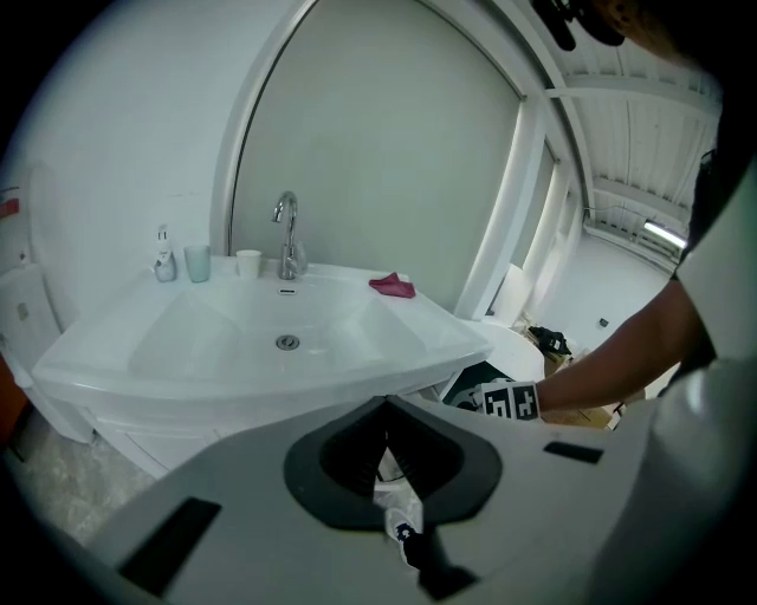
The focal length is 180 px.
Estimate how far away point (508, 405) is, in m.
0.200
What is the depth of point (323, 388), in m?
0.225
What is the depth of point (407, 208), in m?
0.857
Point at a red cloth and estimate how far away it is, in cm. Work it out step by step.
Position in the image: (393, 286)
Opposite edges: (369, 280), (412, 287)
Apparent span = √((412 − 369)² + (287 − 280)²) = 44 px
Real span ≈ 19.0 cm
Depth = focal length × real span ÷ apparent span = 180 × 19.0 ÷ 44 = 77.7 cm
